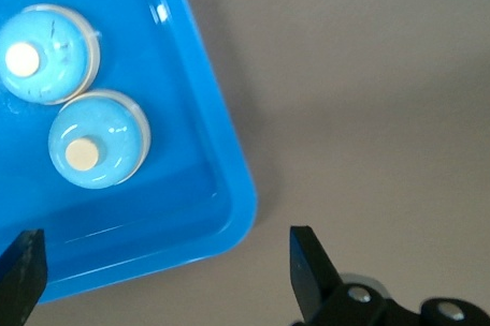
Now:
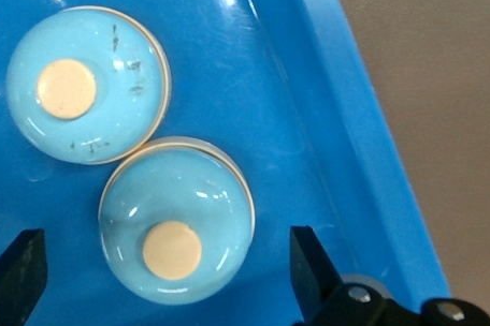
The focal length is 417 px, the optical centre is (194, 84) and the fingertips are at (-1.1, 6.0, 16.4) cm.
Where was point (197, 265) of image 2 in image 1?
[95, 163]
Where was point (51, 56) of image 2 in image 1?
[15, 39]
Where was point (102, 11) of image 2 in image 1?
[50, 10]
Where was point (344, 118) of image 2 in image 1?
[193, 89]
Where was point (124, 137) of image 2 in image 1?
[59, 89]
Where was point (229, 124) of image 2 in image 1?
[139, 82]
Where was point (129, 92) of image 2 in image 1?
[60, 63]
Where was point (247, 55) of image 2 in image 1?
[148, 38]
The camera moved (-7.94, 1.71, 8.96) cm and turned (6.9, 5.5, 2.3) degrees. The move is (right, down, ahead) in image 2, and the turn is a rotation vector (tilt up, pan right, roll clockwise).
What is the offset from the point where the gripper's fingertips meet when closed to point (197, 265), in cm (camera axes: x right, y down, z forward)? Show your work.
Match in image 1: (95, 163)
Lens distortion: small
With the camera's turn undone = (95, 163) rotated by (-6.9, -5.5, -2.3) degrees = (52, 225)
Disparity in x = 52 - 197 = -145 px
Pixels from centre = 52 - 194 = -142 px
Depth = (focal length * move right - pixels from centre * move ahead) / disparity = (417 * (-7.94) - (-142) * 8.96) / (-145) = (-3310.98 - (-1272.32)) / (-145) = -2038.66 / (-145) = 14.1 cm
Right of the camera = (x - centre x) * depth / focal length = (197 - 194) * 14.1 / 417 = 0.1 cm
Down from the camera = (y - centre y) * depth / focal length = (265 - 84) * 14.1 / 417 = 6.1 cm
From the fingertips = (right, down, depth) - fingertips = (0.1, 6.1, 14.1) - (-1.1, 6.0, 16.4) = (1.2, 0.1, -2.3) cm
Between the fingers? yes
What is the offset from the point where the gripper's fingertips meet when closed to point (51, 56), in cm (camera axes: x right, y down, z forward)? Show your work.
Match in image 1: (15, 39)
Lens distortion: small
With the camera's turn undone = (15, 39) rotated by (-6.9, -5.5, -2.3) degrees = (-34, 97)
Disparity in x = -34 - 51 = -85 px
Pixels from centre = -34 - 194 = -228 px
Depth = (focal length * move right - pixels from centre * move ahead) / disparity = (417 * (-7.94) - (-228) * 8.96) / (-85) = (-3310.98 - (-2042.88)) / (-85) = -1268.1 / (-85) = 14.9 cm
Right of the camera = (x - centre x) * depth / focal length = (51 - 194) * 14.9 / 417 = -5.1 cm
Down from the camera = (y - centre y) * depth / focal length = (56 - 84) * 14.9 / 417 = -1.0 cm
From the fingertips = (right, down, depth) - fingertips = (-5.1, -1.0, 14.9) - (-1.1, 6.0, 16.4) = (-4.0, -7.0, -1.5) cm
Between the fingers? no
